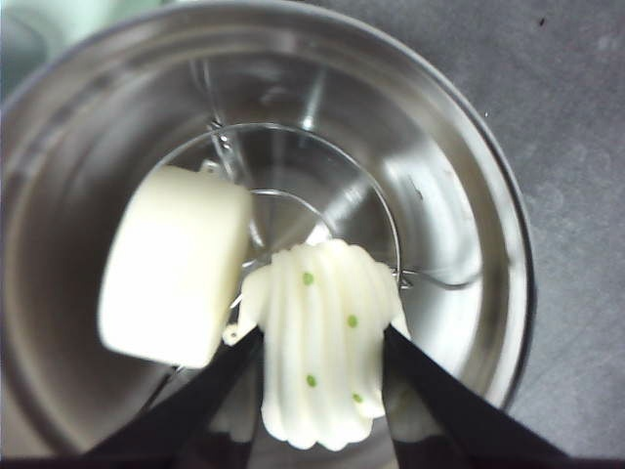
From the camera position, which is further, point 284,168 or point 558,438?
point 558,438

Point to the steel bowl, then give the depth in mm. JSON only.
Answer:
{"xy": [459, 195], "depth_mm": 213}

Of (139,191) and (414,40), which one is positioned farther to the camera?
(414,40)

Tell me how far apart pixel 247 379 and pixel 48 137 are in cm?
10.9

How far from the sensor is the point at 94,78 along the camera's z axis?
149mm

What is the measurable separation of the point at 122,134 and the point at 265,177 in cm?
7.6

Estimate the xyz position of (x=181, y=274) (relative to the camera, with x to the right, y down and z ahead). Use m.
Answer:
(-0.041, 0.012, 0.131)

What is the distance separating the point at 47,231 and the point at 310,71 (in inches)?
4.33

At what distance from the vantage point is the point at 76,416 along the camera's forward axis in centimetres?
14.9

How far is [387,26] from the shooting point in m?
0.242

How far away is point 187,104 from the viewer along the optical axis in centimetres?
16.5

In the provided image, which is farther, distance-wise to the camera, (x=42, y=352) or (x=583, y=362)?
(x=583, y=362)

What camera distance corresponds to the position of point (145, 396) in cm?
18.1

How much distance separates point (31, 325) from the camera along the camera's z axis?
0.459ft

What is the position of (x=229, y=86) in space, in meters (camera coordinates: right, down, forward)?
(-0.035, -0.056, 0.170)

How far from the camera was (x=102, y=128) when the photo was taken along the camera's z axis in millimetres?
151

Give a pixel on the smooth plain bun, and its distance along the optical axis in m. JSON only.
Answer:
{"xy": [175, 269], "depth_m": 0.130}

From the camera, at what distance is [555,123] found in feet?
0.832

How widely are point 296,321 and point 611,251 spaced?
237 mm

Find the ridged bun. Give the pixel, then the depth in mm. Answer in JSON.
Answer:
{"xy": [323, 342], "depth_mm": 112}
